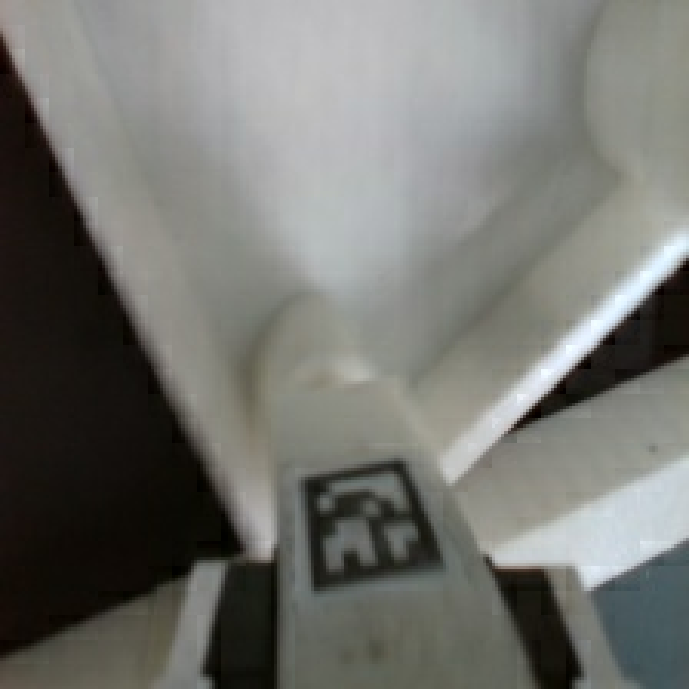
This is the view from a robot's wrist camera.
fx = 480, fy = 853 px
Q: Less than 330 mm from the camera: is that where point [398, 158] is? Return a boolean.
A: true
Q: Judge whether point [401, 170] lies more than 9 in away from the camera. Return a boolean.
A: false
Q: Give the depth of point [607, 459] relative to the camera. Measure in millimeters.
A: Roughly 160 mm from the viewpoint.
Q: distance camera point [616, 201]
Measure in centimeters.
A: I'd estimate 15.1 cm.
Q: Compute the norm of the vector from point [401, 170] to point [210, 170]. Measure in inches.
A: Roughly 2.1 in in a straight line.
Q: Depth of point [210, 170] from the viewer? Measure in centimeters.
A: I'd say 12.7 cm.
